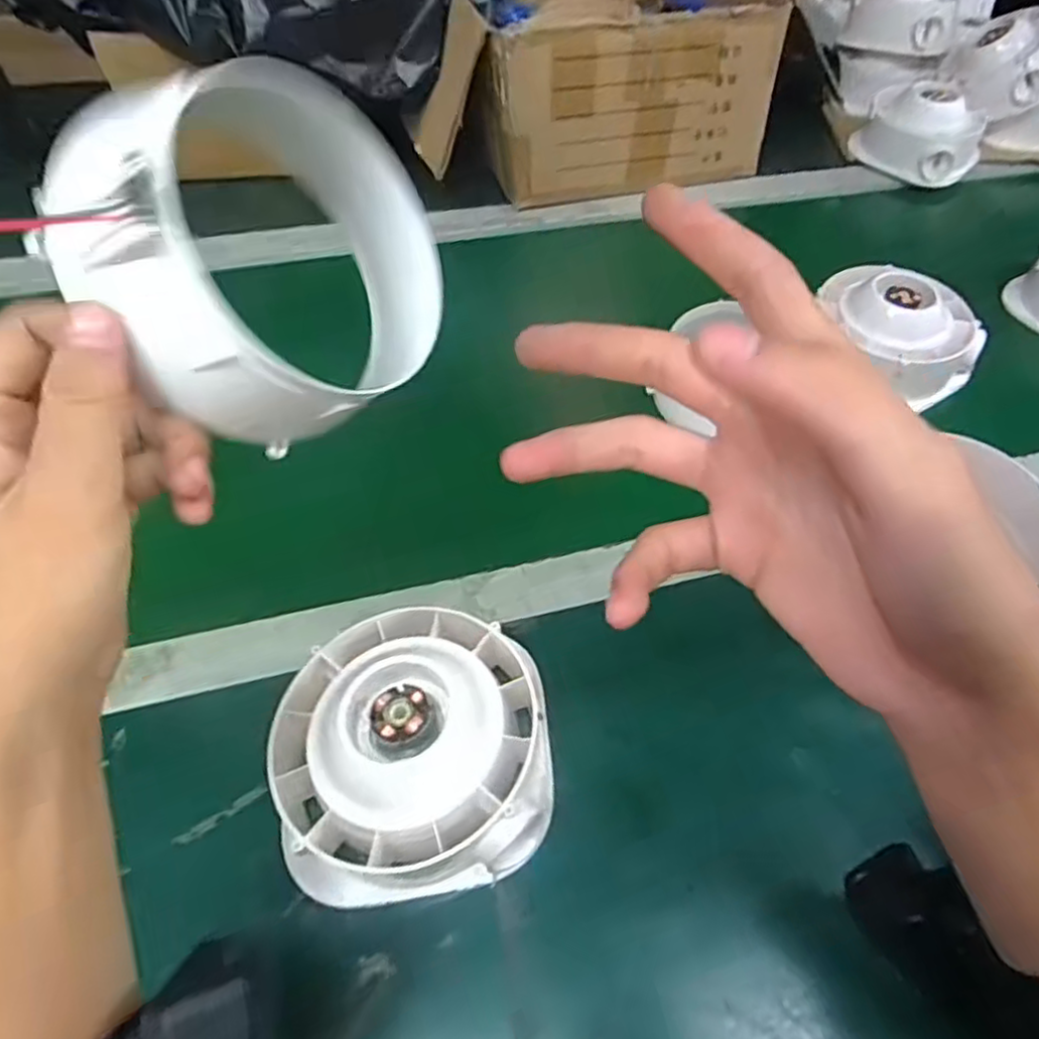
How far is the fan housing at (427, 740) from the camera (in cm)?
35.1
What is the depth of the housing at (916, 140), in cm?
80.8
